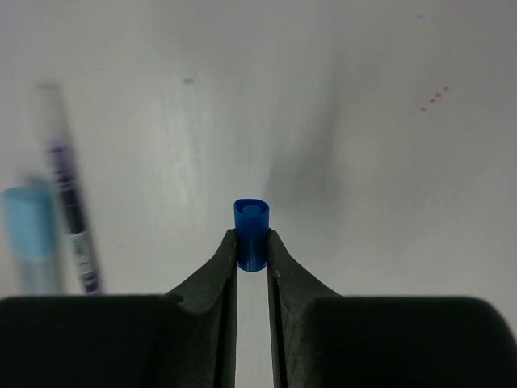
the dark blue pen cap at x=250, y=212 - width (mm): 13
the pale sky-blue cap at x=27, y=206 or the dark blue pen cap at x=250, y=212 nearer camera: dark blue pen cap
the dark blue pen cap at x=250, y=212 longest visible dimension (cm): 3.2
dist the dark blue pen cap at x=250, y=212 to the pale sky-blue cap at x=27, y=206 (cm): 14.3
